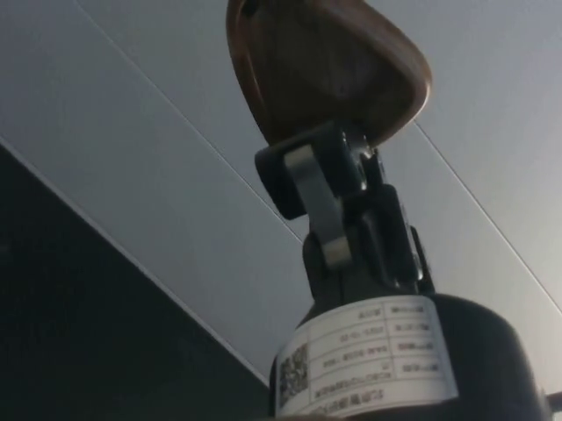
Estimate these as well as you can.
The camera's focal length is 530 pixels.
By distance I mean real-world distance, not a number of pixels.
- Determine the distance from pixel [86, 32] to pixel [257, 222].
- approximately 58.9cm
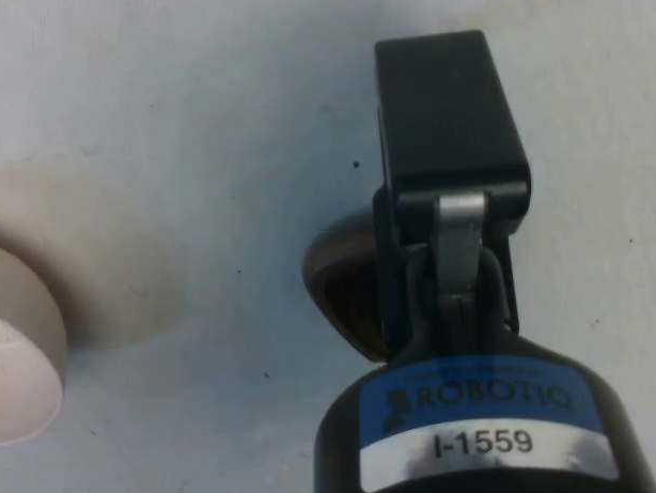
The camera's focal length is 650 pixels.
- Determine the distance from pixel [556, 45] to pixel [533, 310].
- approximately 14.1cm
